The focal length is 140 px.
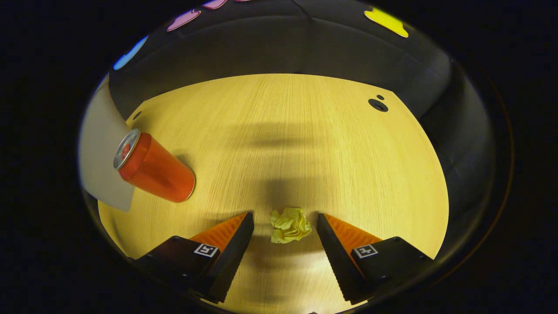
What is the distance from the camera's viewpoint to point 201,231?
0.14m

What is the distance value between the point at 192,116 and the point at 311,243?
1.162 feet

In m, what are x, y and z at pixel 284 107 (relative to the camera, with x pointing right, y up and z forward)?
(0.008, 0.119, 0.257)

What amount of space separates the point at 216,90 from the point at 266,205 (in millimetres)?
360

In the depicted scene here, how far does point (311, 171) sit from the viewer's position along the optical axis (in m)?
0.19

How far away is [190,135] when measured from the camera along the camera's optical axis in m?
0.23

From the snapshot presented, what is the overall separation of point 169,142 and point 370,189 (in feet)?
1.28

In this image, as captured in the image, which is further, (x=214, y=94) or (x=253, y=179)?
(x=214, y=94)

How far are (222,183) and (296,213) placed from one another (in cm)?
10.9

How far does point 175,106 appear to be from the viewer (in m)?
0.29

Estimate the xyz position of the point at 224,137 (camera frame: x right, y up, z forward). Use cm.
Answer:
(-9.5, 4.5, 22.2)

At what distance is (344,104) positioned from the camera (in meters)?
0.27

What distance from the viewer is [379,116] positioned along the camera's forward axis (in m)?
0.26

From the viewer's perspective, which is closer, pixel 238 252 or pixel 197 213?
pixel 238 252

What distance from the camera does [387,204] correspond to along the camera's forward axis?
157mm

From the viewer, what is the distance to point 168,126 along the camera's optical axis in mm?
251

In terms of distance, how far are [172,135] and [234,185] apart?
210 mm

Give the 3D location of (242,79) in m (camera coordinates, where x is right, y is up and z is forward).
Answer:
(-0.114, 0.281, 0.341)

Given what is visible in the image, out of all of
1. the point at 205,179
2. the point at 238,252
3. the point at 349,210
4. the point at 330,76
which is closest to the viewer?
the point at 238,252

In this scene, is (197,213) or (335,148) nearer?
(197,213)

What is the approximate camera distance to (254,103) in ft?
0.88

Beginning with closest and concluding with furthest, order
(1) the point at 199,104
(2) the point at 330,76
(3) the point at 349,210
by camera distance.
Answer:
(3) the point at 349,210, (1) the point at 199,104, (2) the point at 330,76

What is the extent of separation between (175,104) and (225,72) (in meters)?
0.20
